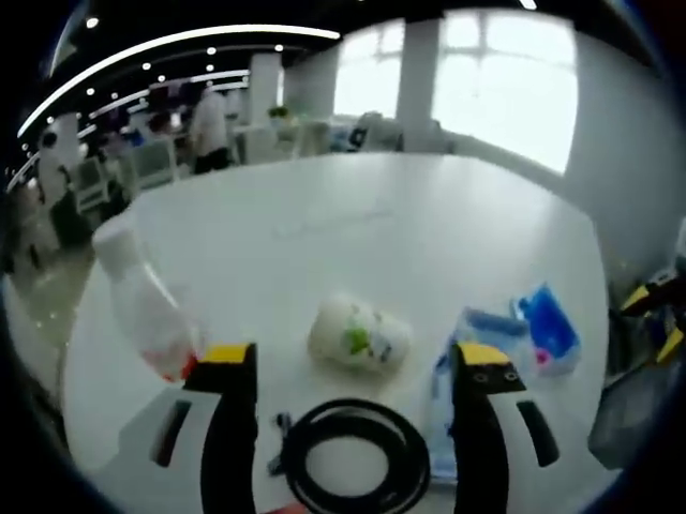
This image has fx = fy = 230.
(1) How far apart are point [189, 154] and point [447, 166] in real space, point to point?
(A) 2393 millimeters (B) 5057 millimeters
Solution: A
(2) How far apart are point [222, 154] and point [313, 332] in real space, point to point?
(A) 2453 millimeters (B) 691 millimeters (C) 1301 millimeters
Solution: A
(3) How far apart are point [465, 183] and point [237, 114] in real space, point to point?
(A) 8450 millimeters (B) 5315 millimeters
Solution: B
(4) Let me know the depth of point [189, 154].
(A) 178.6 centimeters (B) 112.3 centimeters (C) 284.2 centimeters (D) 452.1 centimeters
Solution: A
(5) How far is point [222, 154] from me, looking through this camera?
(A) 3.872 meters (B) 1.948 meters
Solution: B
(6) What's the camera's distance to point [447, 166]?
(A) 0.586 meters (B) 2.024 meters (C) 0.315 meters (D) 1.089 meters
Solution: D
